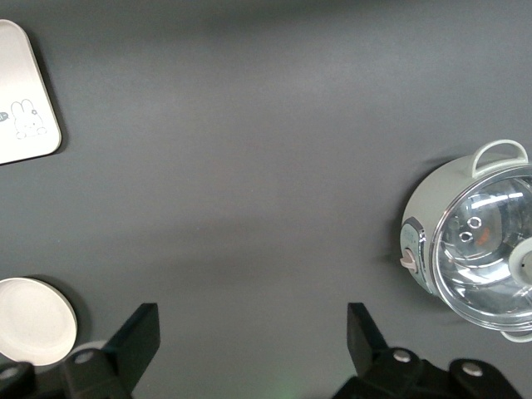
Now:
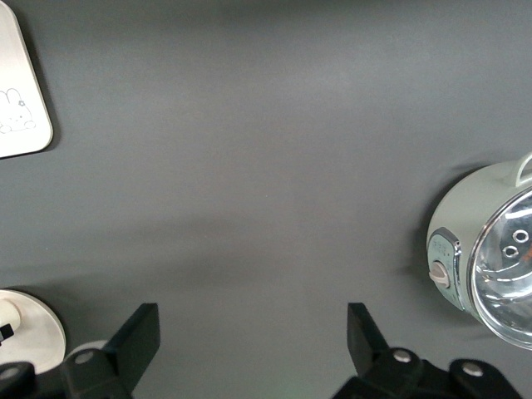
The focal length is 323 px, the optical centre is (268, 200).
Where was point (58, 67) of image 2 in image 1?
[64, 79]
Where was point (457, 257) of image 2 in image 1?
[422, 243]
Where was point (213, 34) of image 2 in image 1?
[199, 45]
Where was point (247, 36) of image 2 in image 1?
[229, 46]
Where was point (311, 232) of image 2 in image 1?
[294, 223]
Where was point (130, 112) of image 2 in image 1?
[127, 117]
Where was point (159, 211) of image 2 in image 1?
[155, 206]
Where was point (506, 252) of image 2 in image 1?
[462, 237]
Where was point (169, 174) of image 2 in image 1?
[163, 172]
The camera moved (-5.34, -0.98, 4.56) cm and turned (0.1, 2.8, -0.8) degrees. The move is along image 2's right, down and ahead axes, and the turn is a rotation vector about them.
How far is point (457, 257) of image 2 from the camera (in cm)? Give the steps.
In image 1: (422, 243)
Lens distortion: small
Without the rotation = (422, 243) rotated by (-0.1, -2.8, 0.8) degrees = (402, 245)
Disparity in x = 402 - 457 = -55 px
Pixels from centre = 402 - 268 = 134 px
Depth = (focal length * move right - pixels from centre * move ahead) / disparity = (323 * (-5.34) - 134 * 4.56) / (-55) = (-1724.82 - 611.04) / (-55) = -2335.86 / (-55) = 42.5 cm
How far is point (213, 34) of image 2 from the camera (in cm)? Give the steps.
In image 1: (199, 45)
Lens distortion: small
Without the rotation = (199, 45) rotated by (-0.1, -2.8, 0.8) degrees = (185, 43)
Disparity in x = 185 - 213 = -28 px
Pixels from centre = 185 - 268 = -83 px
Depth = (focal length * move right - pixels from centre * move ahead) / disparity = (323 * (-5.34) - (-83) * 4.56) / (-28) = (-1724.82 - (-378.48)) / (-28) = -1346.34 / (-28) = 48.1 cm
